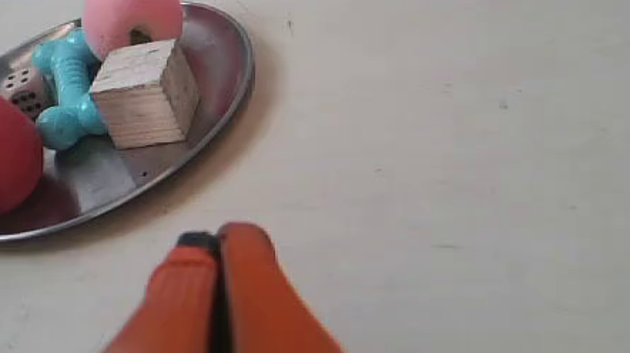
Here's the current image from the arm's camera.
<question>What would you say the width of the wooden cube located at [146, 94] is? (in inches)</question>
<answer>2.7 inches.</answer>
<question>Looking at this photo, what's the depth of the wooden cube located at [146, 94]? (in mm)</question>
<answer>434 millimetres.</answer>
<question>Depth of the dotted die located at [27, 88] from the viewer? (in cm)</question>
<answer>54.5 centimetres.</answer>
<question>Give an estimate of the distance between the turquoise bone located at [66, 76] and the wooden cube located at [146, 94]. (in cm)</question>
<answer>11.2 centimetres.</answer>
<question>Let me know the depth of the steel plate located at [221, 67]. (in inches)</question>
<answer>20.1 inches.</answer>
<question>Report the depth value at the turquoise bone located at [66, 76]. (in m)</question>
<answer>0.521 metres.</answer>
